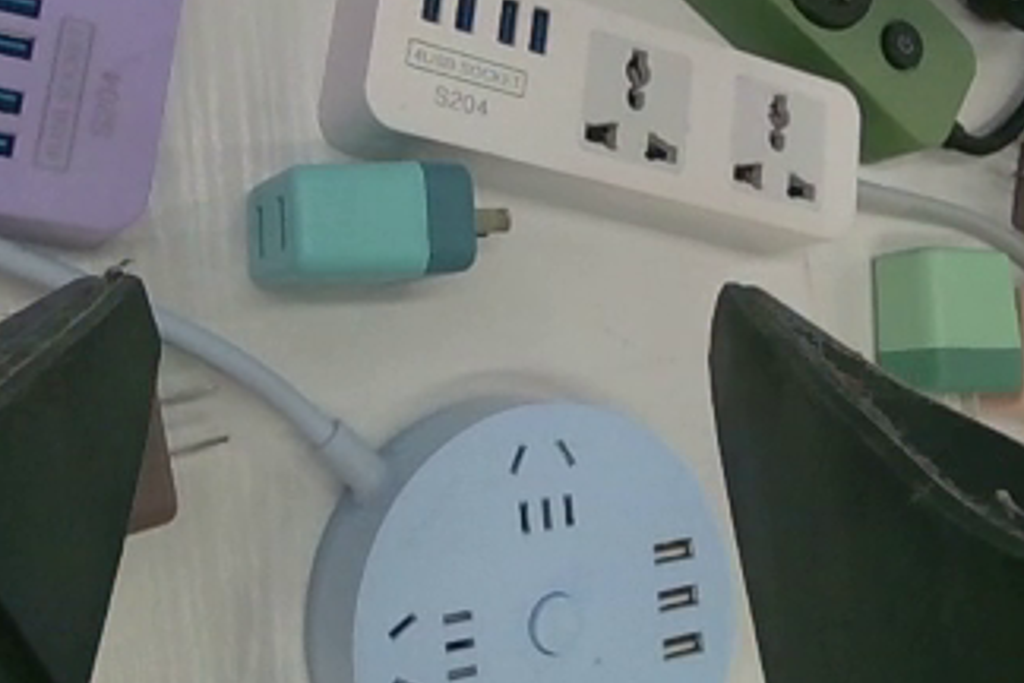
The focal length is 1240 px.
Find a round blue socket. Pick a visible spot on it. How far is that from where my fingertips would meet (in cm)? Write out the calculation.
Where the fingertips would meet: pixel (427, 298), depth ≈ 15.0 cm
Round blue socket: pixel (519, 624), depth ≈ 29.6 cm
Ahead = object depth − fingertip depth = 29.6 − 15.0 = 14.6 cm
Right of the fingertips ≈ 1.8 cm
Down from the fingertips ≈ 9.4 cm
Total distance = √(ahead² + right² + down²) = √(14.6² + 1.8² + 9.4²) = 17.5 cm
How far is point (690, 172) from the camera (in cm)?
33.8
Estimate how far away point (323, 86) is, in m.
0.326
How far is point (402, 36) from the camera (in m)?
0.306
